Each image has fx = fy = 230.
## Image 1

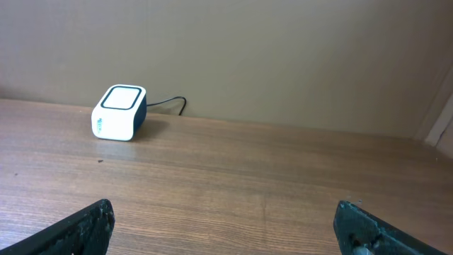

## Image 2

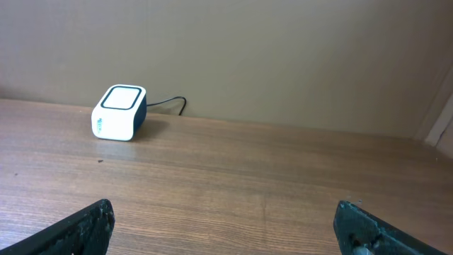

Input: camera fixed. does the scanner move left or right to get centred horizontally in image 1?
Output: right
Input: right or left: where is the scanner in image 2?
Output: left
